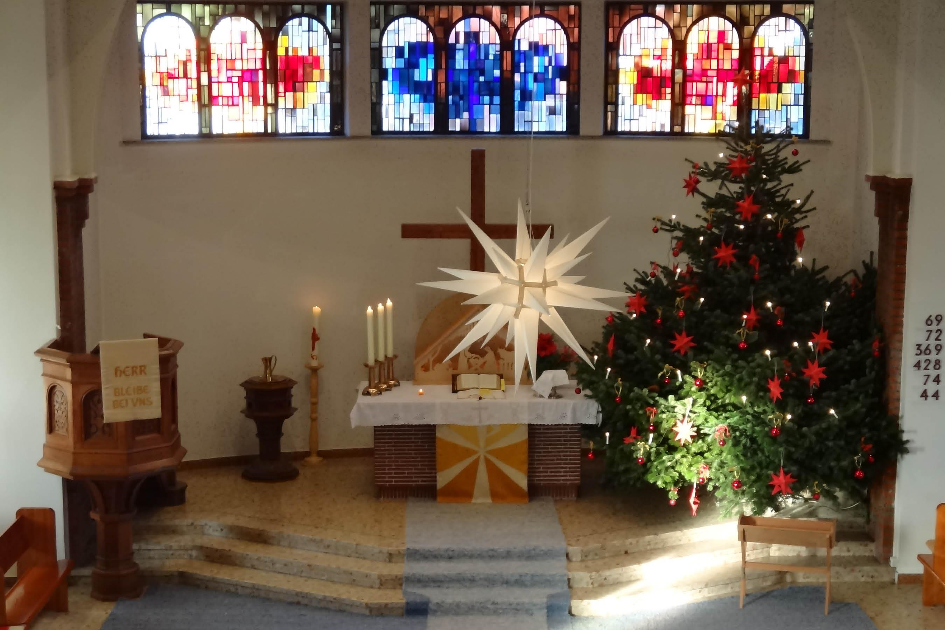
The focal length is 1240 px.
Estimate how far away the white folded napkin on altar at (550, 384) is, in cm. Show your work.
Edge pixels: (533, 383), (568, 383)
Actual size ≈ 33.2 cm
Size in pixels = 568 - 533 = 35 px
Distance from the camera = focal length × actual size / size in pixels = 1240 × 33.2 / 35 = 1176.2 cm
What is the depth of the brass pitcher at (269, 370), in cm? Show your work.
Edge pixels: (268, 356), (271, 381)
Actual size ≈ 25.1 cm
Size in pixels = √((271 - 268)² + (381 - 356)²) = 25 px
Distance from the camera = focal length × actual size / size in pixels = 1240 × 25.1 / 25 = 1245.0 cm
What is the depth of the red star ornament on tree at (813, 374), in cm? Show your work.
Edge pixels: (808, 361), (825, 378)
Actual size ≈ 19.9 cm
Size in pixels = √((825 - 808)² + (378 - 361)²) = 24 px
Distance from the camera = focal length × actual size / size in pixels = 1240 × 19.9 / 24 = 1028.2 cm
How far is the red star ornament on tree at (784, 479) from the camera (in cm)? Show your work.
Edge pixels: (781, 467), (782, 494)
Actual size ≈ 22.3 cm
Size in pixels = √((782 - 781)² + (494 - 467)²) = 27 px
Distance from the camera = focal length × actual size / size in pixels = 1240 × 22.3 / 27 = 1024.1 cm
